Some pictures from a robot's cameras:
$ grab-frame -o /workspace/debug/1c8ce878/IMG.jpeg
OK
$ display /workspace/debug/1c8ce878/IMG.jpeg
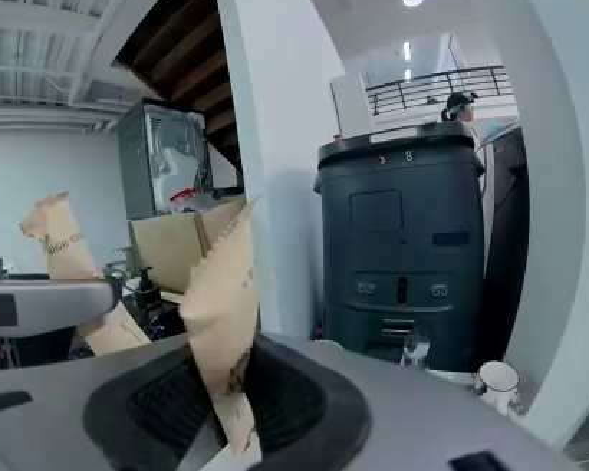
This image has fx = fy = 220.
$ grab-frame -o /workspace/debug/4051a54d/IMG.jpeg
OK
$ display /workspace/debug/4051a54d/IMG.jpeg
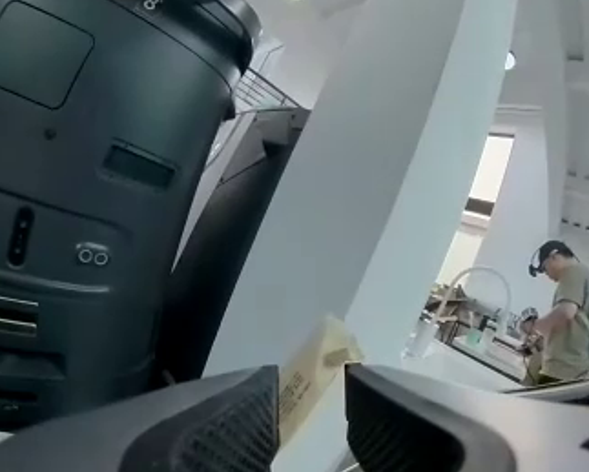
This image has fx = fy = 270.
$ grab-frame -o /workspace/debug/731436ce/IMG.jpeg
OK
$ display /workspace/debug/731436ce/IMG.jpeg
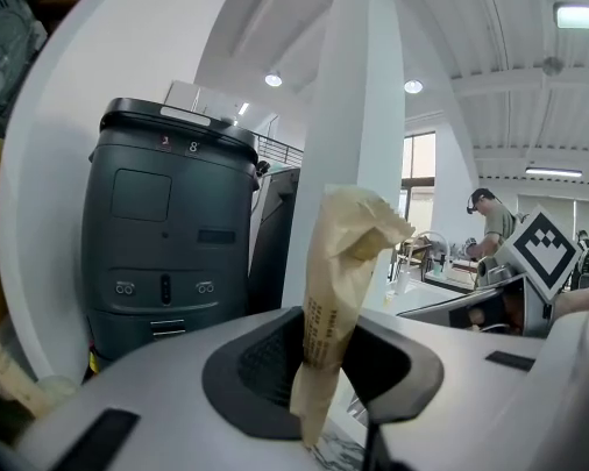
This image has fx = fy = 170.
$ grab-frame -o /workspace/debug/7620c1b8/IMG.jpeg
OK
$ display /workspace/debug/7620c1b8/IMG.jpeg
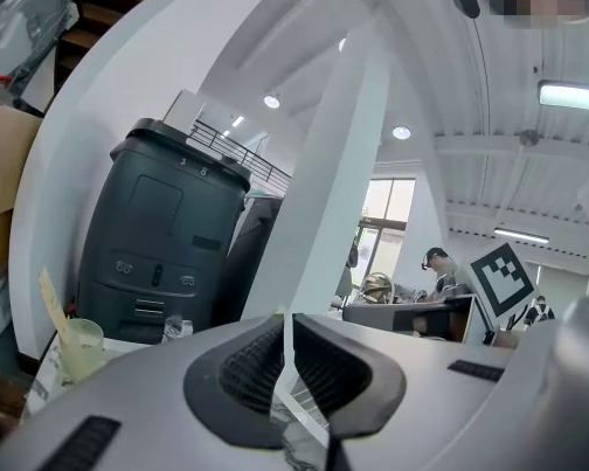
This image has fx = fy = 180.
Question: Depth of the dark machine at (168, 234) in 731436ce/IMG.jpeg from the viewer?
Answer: Around 427 mm

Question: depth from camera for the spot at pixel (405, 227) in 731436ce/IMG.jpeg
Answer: Around 73 mm

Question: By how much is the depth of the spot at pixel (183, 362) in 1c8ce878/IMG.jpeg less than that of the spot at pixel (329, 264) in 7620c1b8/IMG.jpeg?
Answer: 507 mm

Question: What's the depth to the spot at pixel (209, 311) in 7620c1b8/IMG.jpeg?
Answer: Around 706 mm

